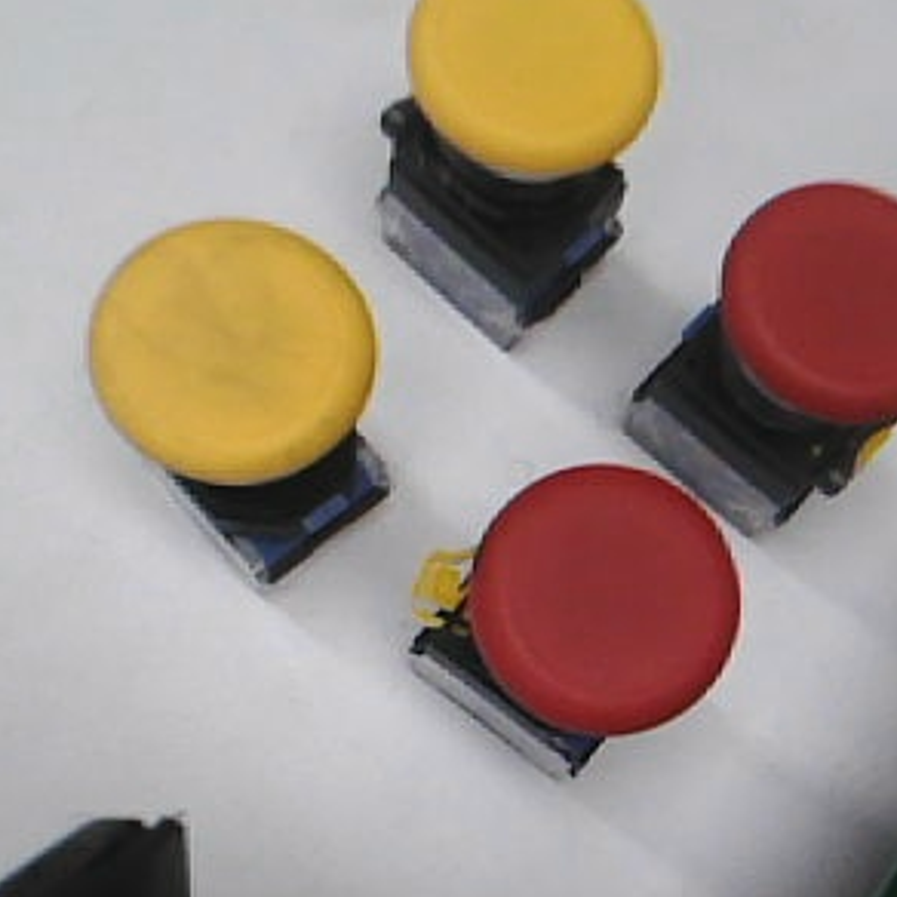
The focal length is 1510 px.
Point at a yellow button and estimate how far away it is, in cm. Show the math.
Pixel: (231, 327)
Edge pixels: (90, 353), (376, 353)
Size in pixels = 376 − 90 = 286 px
Real size ≈ 3.8 cm
Depth = focal length × real size ÷ size in pixels = 1510 × 3.8 ÷ 286 = 20.1 cm
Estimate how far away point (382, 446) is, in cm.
28.3
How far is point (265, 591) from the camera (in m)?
0.273
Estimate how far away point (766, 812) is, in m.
0.283
